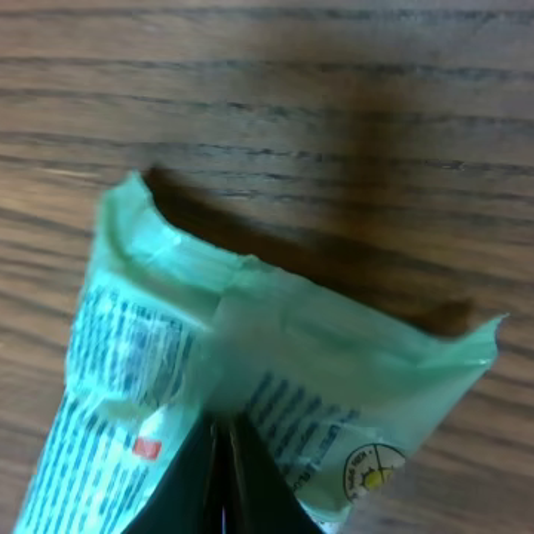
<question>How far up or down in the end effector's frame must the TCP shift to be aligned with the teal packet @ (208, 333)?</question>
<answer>Go 2.1 centimeters up.</answer>
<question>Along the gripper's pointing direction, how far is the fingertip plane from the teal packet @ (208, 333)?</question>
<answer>Close to 0.7 centimeters.</answer>
